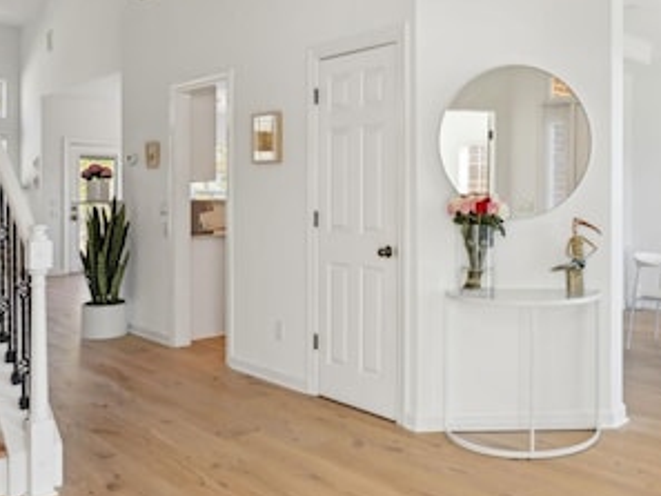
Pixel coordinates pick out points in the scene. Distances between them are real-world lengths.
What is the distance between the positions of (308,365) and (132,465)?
3.90 ft

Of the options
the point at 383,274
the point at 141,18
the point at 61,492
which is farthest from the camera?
the point at 141,18

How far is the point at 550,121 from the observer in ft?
10.6

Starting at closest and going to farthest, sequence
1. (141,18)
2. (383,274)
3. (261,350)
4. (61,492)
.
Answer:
(61,492), (383,274), (261,350), (141,18)

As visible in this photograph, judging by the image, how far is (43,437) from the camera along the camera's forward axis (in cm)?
297

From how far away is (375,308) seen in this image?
12.2 feet

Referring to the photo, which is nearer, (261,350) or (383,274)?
(383,274)

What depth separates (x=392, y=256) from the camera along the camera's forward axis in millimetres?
3577

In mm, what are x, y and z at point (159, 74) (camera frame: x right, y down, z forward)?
(-1265, -1353, 5647)

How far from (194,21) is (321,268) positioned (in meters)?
2.26

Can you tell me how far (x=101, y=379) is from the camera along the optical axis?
187 inches

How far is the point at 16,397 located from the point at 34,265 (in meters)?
0.61

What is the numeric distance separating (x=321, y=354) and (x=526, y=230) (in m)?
1.45

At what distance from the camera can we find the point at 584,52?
317 centimetres

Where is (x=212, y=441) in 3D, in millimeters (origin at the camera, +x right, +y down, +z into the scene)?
(-513, 899, 3504)

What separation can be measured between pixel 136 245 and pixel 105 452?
279 centimetres

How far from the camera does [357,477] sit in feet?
9.71

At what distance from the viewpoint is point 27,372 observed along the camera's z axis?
3.10 metres

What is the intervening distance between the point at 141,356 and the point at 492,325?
2.84 metres

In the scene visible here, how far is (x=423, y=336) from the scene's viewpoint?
11.3 ft

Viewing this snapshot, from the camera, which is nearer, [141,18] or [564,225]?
[564,225]

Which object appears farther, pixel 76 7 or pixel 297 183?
pixel 76 7

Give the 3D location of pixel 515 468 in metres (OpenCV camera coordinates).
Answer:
(0.80, 0.94, 2.92)
